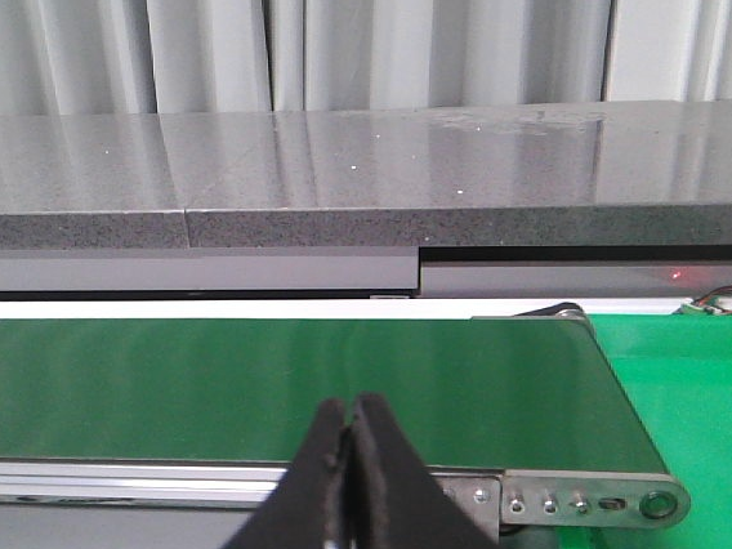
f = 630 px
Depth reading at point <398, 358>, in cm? 38.9
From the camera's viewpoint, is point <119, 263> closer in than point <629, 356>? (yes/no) no
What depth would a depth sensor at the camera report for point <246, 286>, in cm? 63.6
